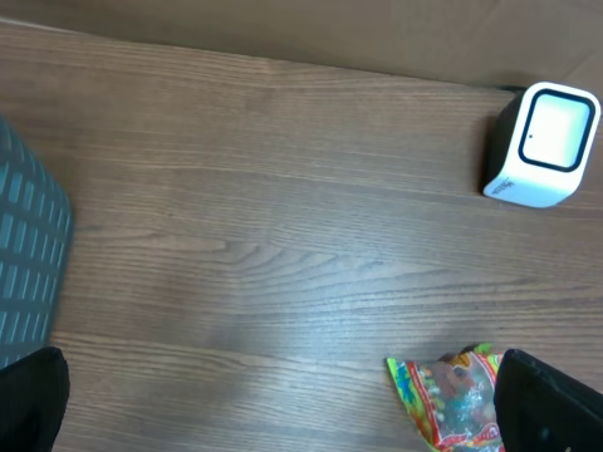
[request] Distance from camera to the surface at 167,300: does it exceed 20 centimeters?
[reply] yes
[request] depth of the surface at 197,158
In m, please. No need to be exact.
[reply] approx. 0.50 meters
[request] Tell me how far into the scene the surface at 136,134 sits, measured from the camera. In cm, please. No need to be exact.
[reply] approx. 50 centimeters
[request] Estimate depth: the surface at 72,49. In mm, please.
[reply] approx. 519 millimeters
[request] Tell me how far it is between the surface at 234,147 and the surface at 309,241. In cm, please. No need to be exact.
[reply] approx. 15 centimeters
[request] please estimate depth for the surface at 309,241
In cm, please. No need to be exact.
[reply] approx. 49 centimeters
